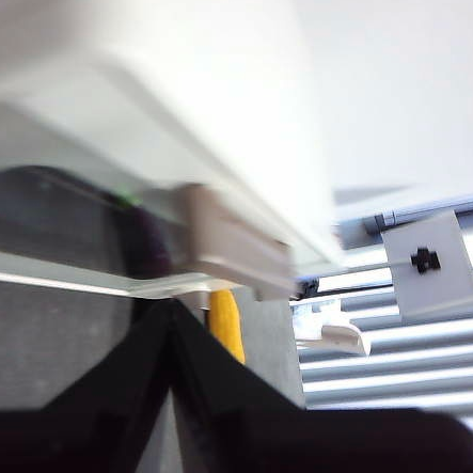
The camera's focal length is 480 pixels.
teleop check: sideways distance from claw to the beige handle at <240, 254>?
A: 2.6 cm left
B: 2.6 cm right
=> B
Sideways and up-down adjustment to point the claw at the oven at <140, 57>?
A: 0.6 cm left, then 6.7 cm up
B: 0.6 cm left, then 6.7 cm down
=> A
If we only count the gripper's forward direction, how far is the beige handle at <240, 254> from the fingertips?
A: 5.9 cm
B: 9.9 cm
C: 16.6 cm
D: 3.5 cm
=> A
